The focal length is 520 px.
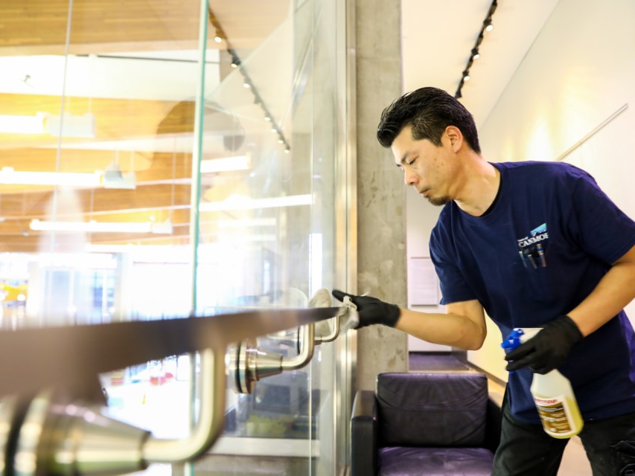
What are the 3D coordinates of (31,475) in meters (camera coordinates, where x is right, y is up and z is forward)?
(-0.11, -0.10, 0.21)

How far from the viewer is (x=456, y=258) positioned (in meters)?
1.64

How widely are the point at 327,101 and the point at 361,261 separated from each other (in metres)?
1.12

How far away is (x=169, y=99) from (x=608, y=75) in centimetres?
384

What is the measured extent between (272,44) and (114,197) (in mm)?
1088

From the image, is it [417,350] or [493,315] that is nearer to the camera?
[493,315]

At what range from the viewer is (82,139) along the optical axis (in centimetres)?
81

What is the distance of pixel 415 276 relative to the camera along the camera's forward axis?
449 inches

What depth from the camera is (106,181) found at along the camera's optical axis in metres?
0.85

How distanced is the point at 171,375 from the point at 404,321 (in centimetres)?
95

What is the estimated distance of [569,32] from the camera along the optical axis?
4669mm

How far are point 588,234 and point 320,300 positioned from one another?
0.70m

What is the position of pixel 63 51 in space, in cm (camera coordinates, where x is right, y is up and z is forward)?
(-44, 32, 91)

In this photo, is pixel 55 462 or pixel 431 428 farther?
pixel 431 428

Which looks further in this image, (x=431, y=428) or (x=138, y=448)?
(x=431, y=428)

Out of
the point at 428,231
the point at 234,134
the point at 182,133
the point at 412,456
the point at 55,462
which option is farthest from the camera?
the point at 428,231

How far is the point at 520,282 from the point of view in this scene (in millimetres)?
1446

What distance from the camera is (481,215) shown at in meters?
1.50

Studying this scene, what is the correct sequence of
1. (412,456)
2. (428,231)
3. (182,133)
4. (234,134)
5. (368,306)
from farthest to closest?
1. (428,231)
2. (412,456)
3. (368,306)
4. (234,134)
5. (182,133)

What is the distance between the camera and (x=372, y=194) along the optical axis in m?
3.39

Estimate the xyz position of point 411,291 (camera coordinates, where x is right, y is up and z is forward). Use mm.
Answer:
(2023, -1164, 11308)

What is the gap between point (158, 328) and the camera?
0.22 meters

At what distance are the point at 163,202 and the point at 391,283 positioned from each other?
250 cm
